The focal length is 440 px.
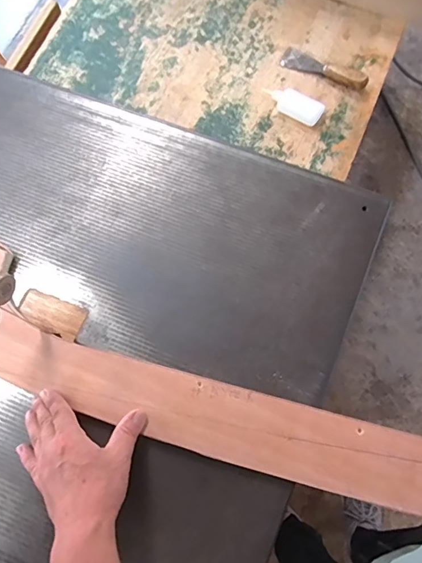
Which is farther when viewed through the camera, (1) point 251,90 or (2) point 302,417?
(1) point 251,90

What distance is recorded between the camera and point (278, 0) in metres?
0.85

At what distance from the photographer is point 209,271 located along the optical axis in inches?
21.77

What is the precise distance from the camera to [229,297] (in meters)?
0.54

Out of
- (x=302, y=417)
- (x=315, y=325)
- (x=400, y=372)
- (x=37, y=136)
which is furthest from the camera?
(x=400, y=372)

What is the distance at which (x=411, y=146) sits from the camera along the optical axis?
1649 millimetres

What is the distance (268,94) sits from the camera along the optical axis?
30.58 inches

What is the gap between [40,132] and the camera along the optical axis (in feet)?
2.10

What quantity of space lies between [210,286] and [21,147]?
1.105 ft

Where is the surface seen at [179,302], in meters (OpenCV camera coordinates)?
(-0.039, 0.027, 0.542)

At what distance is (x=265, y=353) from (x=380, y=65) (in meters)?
0.60

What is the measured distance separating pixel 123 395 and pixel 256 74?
606mm

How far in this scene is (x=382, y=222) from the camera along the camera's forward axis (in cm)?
56.3

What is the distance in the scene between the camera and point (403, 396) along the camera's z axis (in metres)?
1.32

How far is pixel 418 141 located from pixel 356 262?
4.443 ft

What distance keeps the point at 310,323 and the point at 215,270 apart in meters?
0.13

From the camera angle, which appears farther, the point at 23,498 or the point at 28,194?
the point at 28,194

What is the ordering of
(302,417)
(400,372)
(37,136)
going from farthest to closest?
(400,372), (37,136), (302,417)

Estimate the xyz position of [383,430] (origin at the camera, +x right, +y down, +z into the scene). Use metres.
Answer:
(0.189, 0.165, 0.465)

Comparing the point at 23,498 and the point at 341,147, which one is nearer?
the point at 23,498

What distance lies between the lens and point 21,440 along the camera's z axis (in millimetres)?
495

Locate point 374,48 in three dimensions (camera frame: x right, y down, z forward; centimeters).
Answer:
(29.2, -41.3, 80.2)

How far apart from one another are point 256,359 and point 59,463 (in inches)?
9.27
